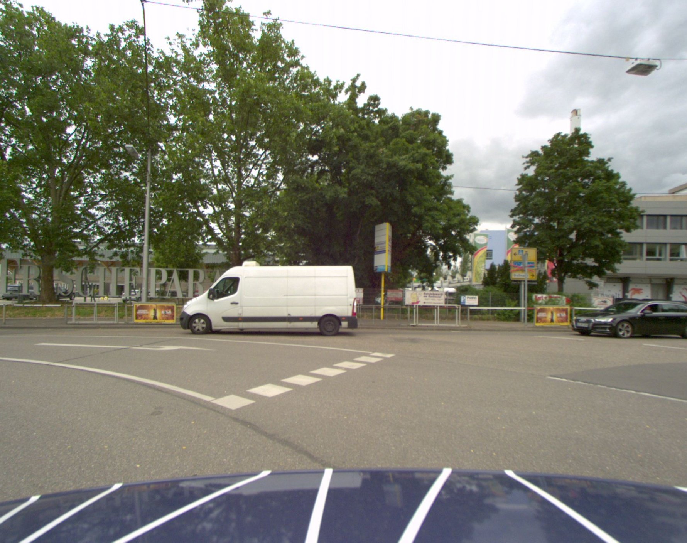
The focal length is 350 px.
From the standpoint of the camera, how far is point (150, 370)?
21.8 ft

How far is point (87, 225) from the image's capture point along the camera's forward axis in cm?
2040

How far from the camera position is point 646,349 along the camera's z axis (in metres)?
10.7

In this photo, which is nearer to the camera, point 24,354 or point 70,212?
point 24,354

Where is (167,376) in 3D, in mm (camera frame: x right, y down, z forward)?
(-3285, 1945, 6273)

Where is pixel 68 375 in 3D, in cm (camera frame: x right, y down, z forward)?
(-510, 192, 615)

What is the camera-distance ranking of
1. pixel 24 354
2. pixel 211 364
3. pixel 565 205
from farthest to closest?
pixel 565 205 > pixel 24 354 > pixel 211 364

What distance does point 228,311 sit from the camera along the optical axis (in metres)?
11.5

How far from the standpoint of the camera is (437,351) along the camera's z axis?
9.50m

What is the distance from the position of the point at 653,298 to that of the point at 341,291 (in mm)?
48417

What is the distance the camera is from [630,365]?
8.34 meters

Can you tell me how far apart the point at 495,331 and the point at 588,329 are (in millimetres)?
3362

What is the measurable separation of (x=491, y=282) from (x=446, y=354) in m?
14.6

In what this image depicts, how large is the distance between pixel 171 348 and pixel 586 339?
1451 cm

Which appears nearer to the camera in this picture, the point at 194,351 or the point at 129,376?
the point at 129,376

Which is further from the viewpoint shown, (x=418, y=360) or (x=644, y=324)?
(x=644, y=324)

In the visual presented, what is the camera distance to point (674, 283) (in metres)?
42.7

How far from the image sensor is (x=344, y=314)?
11.7 metres

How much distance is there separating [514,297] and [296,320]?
1442 cm

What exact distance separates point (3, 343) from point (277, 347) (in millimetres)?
8344

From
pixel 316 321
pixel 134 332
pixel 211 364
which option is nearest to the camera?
pixel 211 364

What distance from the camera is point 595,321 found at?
45.2 feet

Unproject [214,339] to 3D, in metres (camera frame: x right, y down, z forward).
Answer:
(-4.22, 2.21, 11.11)
